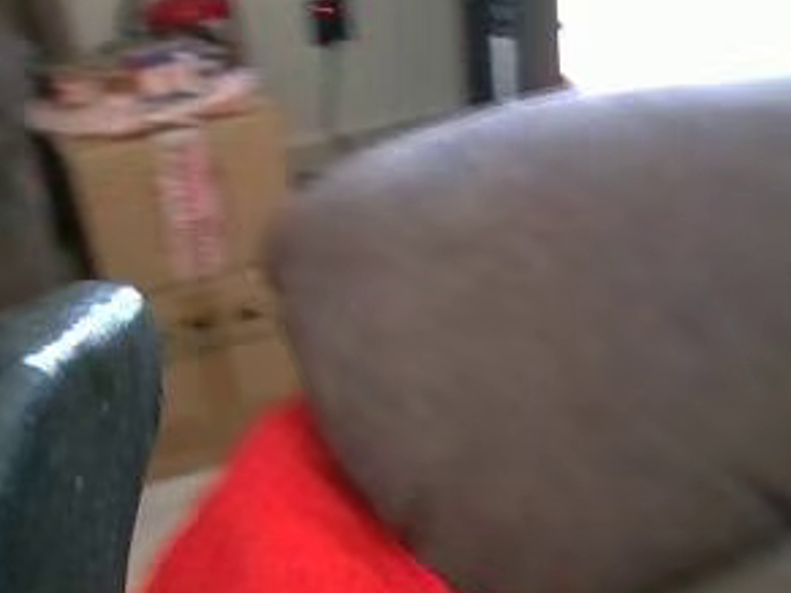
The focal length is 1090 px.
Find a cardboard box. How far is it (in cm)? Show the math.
Pixel: (145, 243)
Edges: (169, 129), (195, 276)
Span in pixels = sqrt((195 - 169)**2 + (276 - 129)**2) = 149 px
True span ~ 16.1 cm
Distance from the camera = focal length * true span / span in pixels = 1090 * 16.1 / 149 = 117.8 cm
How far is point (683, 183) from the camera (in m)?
0.469
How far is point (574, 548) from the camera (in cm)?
41.2
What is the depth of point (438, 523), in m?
0.419
